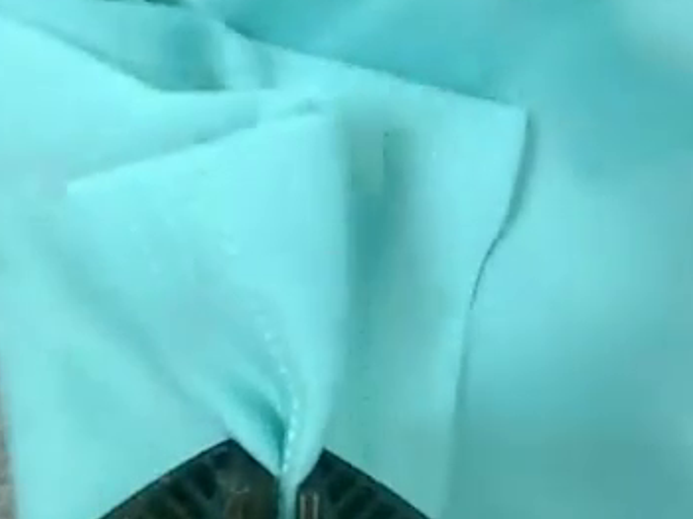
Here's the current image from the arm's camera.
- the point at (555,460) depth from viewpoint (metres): 0.151
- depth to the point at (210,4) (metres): 0.132
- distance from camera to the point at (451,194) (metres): 0.141
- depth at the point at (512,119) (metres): 0.139
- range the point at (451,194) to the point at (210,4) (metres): 0.046
